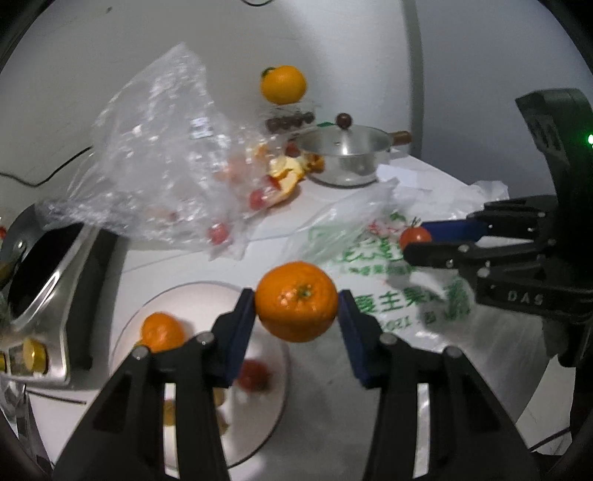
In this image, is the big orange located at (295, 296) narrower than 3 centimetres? no
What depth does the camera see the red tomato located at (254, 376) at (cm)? 13.7 centimetres
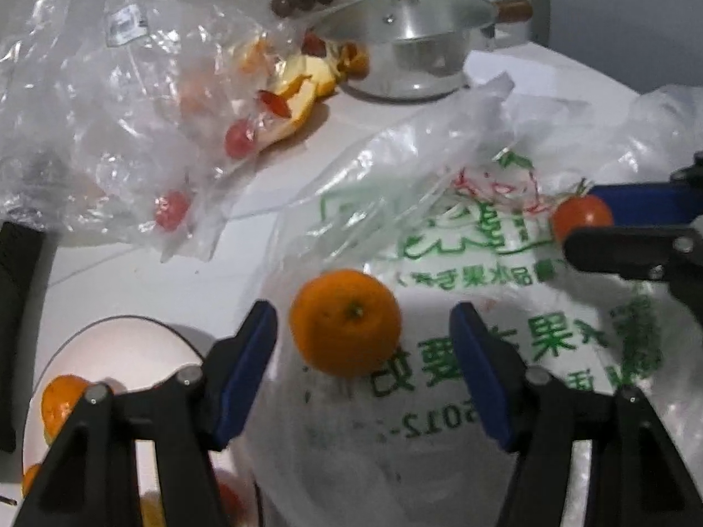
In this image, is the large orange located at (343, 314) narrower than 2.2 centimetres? no
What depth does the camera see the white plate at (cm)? 14.0 centimetres
